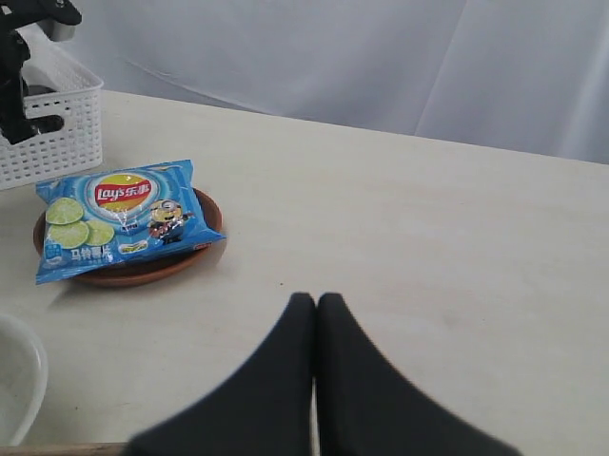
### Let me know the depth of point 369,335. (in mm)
359

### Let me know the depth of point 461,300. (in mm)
404

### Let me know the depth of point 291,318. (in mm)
103

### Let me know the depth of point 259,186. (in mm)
524

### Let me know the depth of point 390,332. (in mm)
364

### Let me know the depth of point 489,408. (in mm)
318

